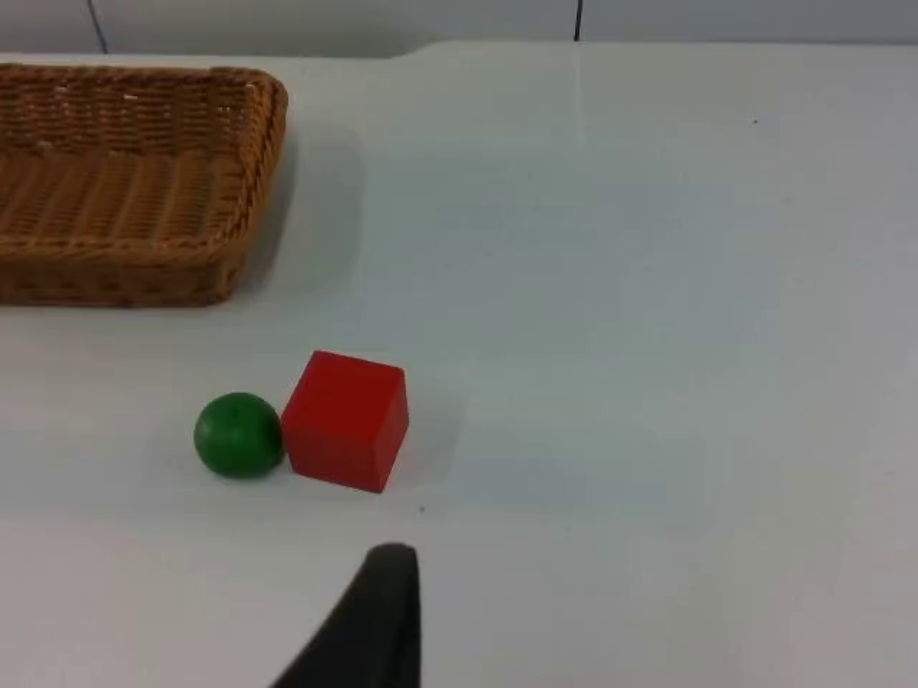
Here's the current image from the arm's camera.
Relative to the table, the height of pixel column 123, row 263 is 6.0 centimetres.
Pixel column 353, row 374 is 4.9 centimetres above the table.
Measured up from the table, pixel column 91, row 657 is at 0.0 centimetres.
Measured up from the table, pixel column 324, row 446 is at 3.6 centimetres.
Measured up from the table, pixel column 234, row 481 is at 0.0 centimetres.
